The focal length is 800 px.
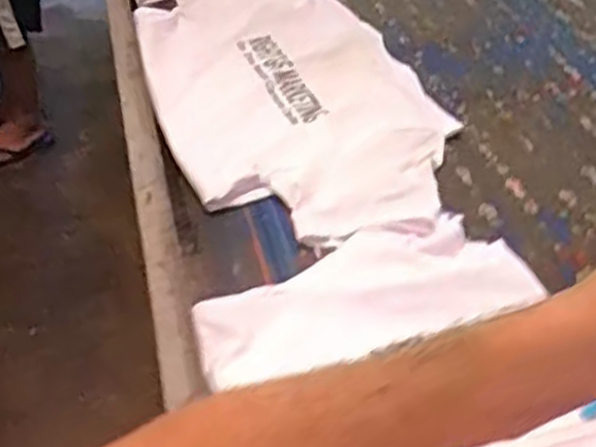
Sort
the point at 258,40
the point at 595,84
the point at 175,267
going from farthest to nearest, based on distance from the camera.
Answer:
the point at 258,40, the point at 595,84, the point at 175,267

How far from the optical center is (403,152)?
0.99 m

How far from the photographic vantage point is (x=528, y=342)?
376 mm

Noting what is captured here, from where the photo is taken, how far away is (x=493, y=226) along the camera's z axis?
922mm

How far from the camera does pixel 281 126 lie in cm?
106.0

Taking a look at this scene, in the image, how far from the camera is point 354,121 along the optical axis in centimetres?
105.1

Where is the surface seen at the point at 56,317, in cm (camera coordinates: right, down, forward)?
(-63.3, 24.6, 211.0)

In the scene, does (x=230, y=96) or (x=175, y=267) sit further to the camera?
(x=230, y=96)

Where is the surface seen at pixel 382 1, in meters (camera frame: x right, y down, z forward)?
(0.142, -0.373, 1.342)

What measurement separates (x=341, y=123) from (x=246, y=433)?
0.71 meters

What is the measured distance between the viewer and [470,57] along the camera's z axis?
3.926 ft

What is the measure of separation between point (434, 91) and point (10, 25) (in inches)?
72.38

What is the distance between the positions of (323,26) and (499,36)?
0.27m

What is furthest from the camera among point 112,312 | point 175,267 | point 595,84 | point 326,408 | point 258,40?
point 112,312

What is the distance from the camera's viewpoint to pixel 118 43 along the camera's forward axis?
53.16 inches

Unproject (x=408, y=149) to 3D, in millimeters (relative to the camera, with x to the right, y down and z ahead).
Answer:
(137, -92, 993)

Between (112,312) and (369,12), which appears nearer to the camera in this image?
(369,12)

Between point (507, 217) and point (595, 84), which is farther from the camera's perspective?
point (595, 84)

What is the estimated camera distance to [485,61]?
118.2 cm

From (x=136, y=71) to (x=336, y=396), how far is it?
0.97 metres

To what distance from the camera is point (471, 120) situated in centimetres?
105.9

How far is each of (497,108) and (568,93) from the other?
0.353 ft

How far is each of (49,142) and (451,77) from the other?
1.69 meters
